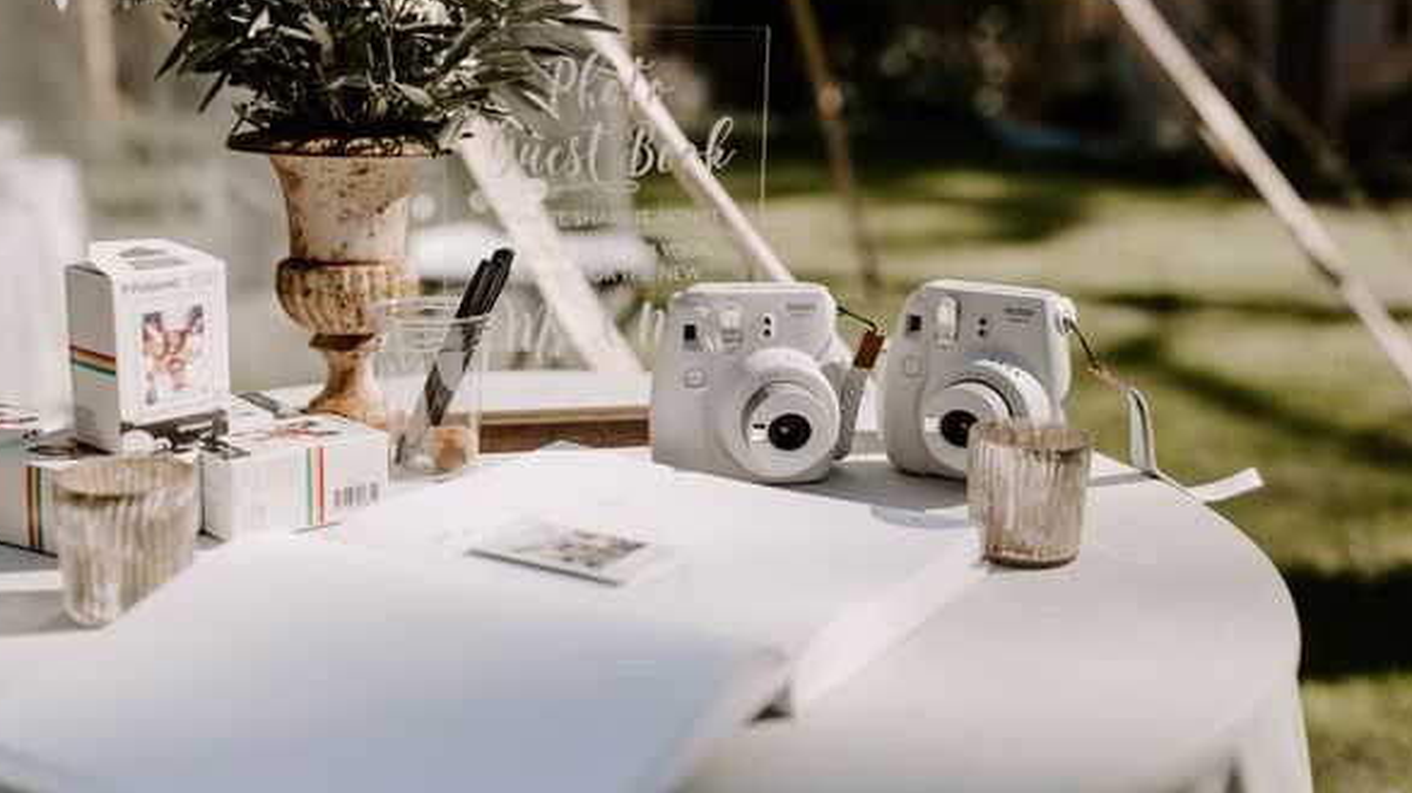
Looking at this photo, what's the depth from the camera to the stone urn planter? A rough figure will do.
The stone urn planter sits about 152 cm away.
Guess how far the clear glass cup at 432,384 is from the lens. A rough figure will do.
About 148 cm from the camera.
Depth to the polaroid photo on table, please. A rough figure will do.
129 cm, roughly.
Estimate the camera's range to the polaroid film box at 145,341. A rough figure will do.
That's 138 cm.
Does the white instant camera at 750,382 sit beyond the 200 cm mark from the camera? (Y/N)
N.
